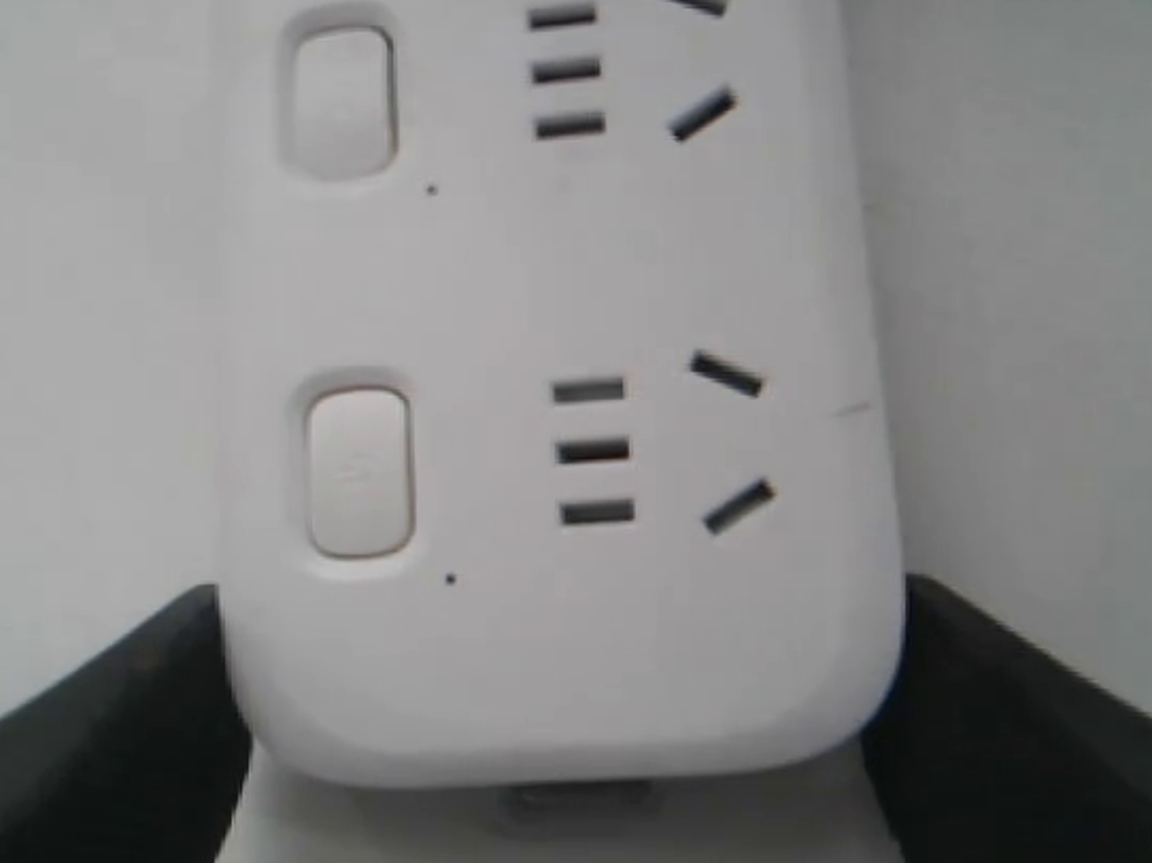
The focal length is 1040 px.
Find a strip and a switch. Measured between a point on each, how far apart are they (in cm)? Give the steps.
Strip: pixel (557, 234), depth ≈ 10.6 cm
Switch: pixel (358, 468), depth ≈ 10.5 cm
Gap across the image ≈ 3.1 cm
Depth gap = 10.6 - 10.5 = 0.1 cm
Total distance = sqrt(gap across the image^2 + depth gap^2) = sqrt(3.1^2 + 0.1^2) = 3.1 cm
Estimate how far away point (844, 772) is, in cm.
12.9
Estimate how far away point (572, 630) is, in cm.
10.0
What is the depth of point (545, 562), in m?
0.101
